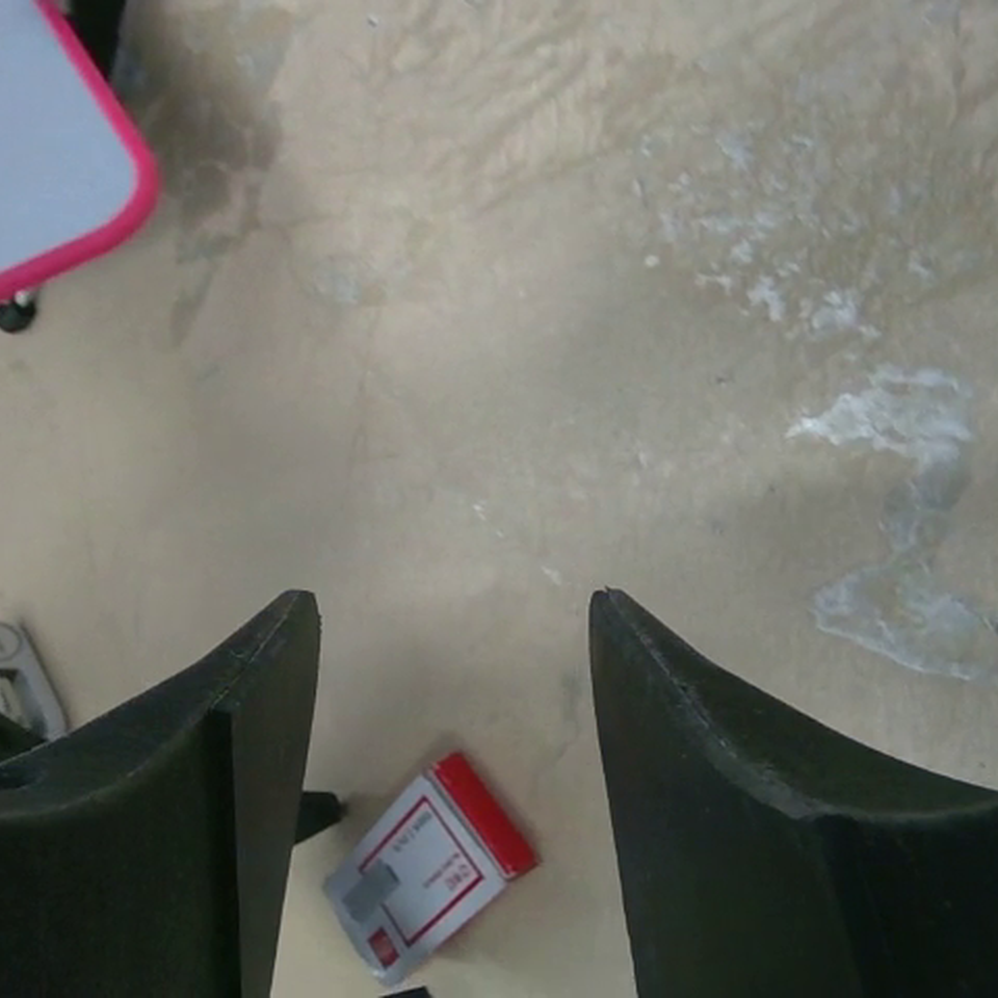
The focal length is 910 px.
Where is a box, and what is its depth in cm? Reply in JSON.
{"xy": [441, 853], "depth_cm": 24.3}
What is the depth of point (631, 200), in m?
0.20
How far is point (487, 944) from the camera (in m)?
0.26
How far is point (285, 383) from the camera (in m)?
0.28
